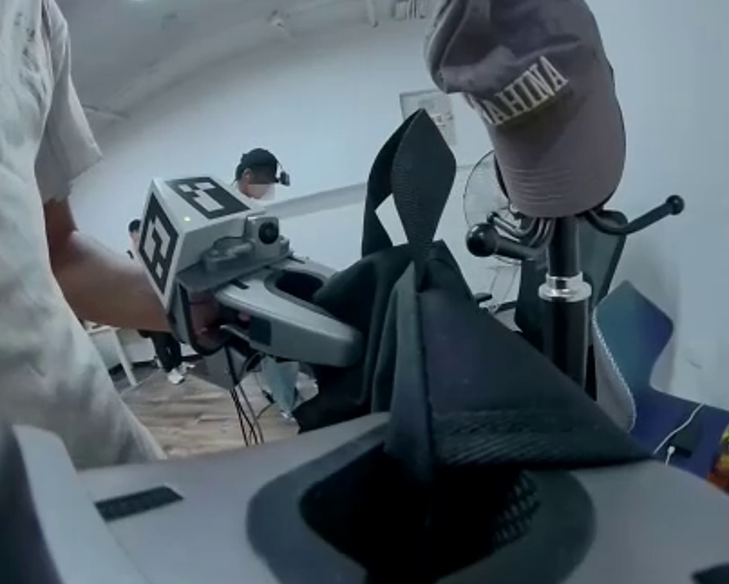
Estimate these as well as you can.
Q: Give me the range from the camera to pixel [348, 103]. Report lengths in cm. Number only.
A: 225
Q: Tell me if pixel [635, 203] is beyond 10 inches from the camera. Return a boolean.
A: True
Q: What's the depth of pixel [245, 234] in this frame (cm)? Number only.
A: 21
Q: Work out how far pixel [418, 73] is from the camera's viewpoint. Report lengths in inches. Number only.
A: 79
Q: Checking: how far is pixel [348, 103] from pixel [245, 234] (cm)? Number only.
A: 264
